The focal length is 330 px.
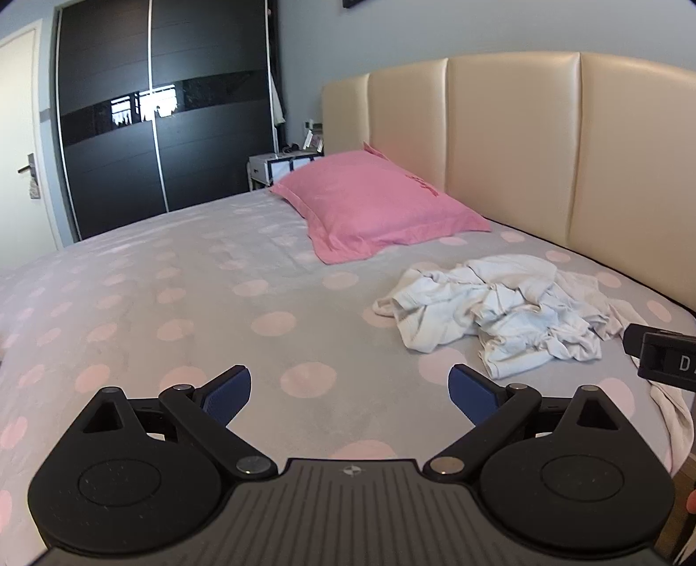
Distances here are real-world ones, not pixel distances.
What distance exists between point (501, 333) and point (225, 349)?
0.41 metres

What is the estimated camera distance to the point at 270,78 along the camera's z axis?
7.066ft

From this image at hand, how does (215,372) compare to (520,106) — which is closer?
(215,372)

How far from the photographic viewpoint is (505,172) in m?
0.85

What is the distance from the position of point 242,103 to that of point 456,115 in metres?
1.86

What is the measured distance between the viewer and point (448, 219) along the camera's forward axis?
2.762 feet

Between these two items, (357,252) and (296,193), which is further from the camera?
(296,193)

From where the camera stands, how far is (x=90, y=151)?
167.9 centimetres

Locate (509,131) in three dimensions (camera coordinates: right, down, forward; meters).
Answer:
(0.456, -0.434, 0.787)

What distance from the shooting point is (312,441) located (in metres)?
0.33

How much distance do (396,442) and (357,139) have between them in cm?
140.9

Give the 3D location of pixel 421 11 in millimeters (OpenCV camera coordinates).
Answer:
(287, -1093, 965)

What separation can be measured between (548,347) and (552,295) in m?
0.09

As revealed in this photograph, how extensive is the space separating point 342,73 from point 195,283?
1475 mm

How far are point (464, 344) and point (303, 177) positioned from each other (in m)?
0.91

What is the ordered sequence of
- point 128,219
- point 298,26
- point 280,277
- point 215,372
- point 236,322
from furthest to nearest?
point 128,219 > point 298,26 > point 280,277 > point 236,322 > point 215,372

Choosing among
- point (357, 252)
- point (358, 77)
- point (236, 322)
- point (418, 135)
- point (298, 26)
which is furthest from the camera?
point (298, 26)

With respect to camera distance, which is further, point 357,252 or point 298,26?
point 298,26

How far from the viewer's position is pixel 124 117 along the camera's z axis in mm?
1730

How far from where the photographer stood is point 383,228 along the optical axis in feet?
2.63

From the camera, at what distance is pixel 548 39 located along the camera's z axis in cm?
62.6

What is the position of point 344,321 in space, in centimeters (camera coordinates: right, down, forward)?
(-0.5, 6.2, 53.6)

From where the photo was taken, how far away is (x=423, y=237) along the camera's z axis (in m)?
0.83
